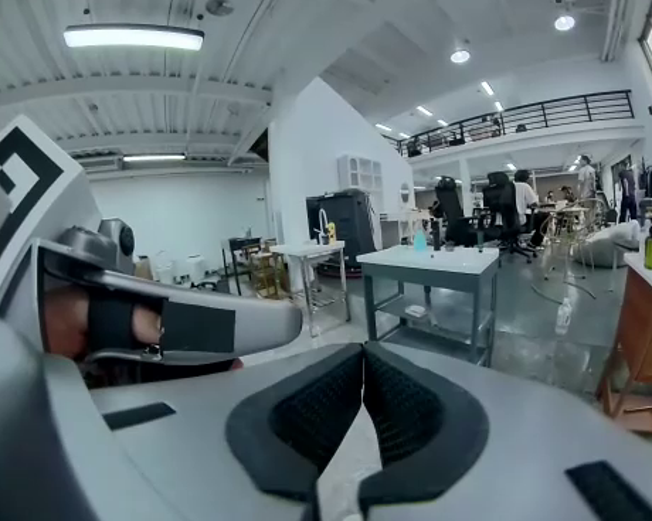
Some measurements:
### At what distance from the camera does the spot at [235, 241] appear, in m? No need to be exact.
Approximately 3.2 metres.

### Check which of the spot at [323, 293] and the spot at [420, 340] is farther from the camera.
The spot at [323, 293].

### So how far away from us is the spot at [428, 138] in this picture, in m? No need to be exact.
Approximately 6.2 metres.

